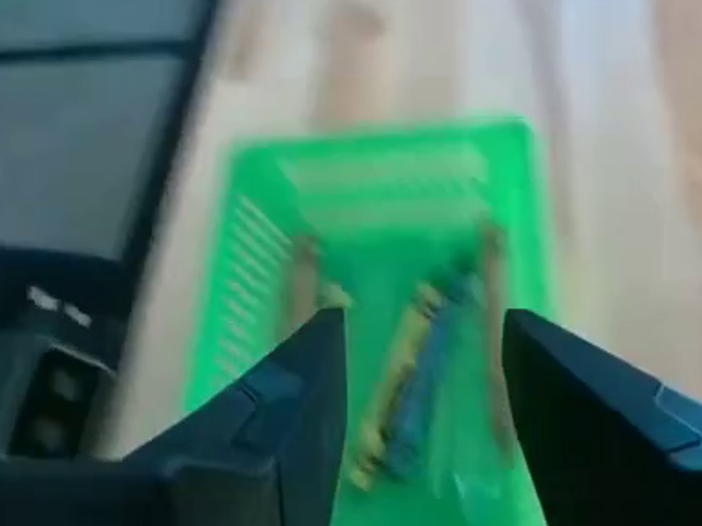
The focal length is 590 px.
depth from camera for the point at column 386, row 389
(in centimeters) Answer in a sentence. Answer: Along the camera's viewing axis, the point at column 386, row 389 is 22.4 cm out.
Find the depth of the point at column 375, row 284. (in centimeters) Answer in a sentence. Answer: The camera sees the point at column 375, row 284 at a depth of 24.5 cm.
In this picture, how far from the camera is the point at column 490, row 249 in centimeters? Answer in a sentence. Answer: Along the camera's viewing axis, the point at column 490, row 249 is 23.6 cm out.
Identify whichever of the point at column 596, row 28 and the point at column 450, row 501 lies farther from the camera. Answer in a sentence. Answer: Comparing how far the point at column 596, row 28 and the point at column 450, row 501 are from the camera, the farther is the point at column 596, row 28.
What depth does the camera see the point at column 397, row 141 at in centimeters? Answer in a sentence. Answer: Seen from the camera, the point at column 397, row 141 lies at a depth of 21.3 cm.
